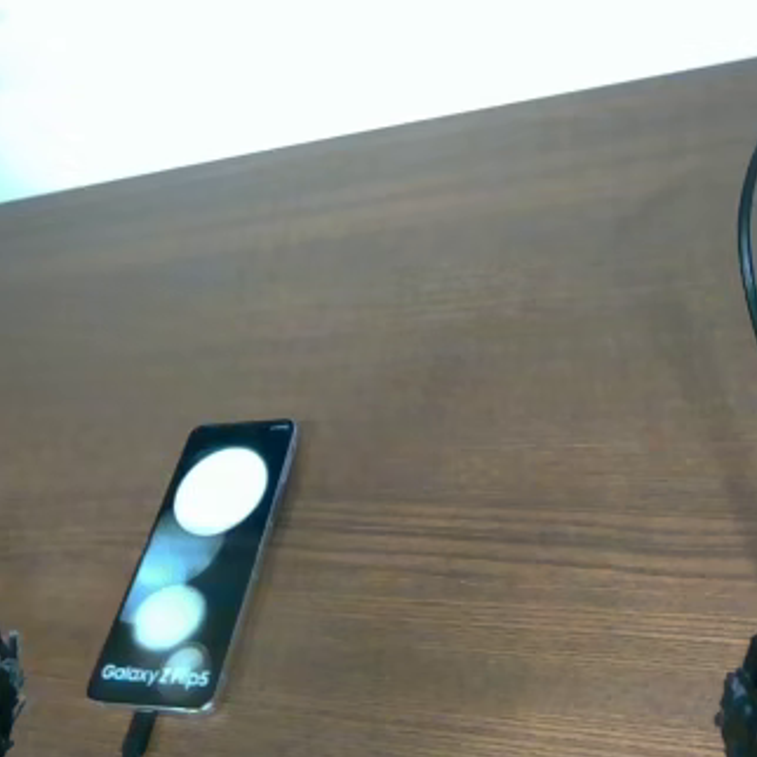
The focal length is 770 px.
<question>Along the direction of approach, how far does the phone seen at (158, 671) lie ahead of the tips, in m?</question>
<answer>0.195 meters</answer>
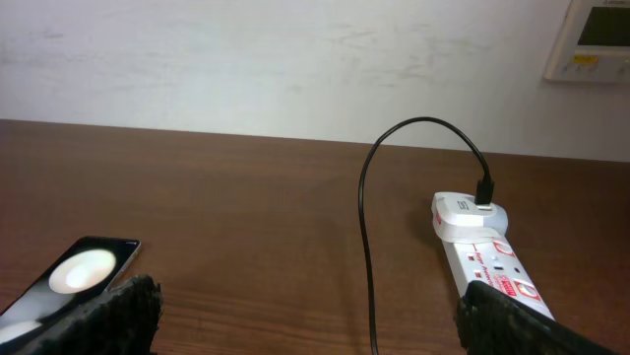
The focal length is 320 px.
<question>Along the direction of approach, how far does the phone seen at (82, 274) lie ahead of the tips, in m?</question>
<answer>0.167 meters</answer>
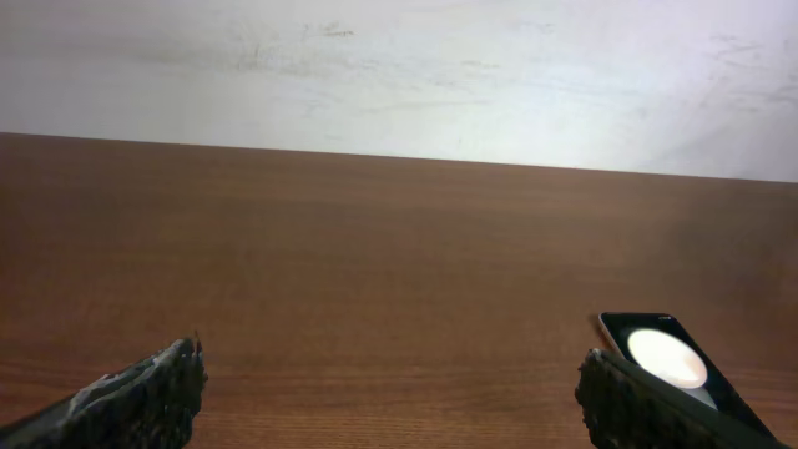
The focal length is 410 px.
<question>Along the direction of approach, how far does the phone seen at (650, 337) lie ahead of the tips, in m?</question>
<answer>0.190 meters</answer>
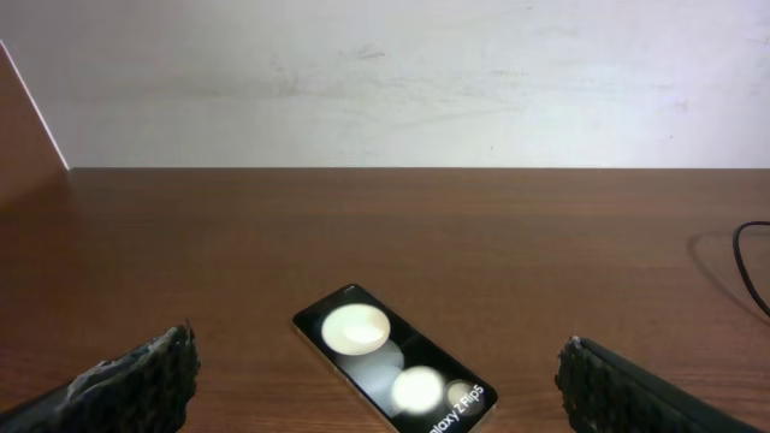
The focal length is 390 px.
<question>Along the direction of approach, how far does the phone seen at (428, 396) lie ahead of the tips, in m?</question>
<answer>0.118 meters</answer>
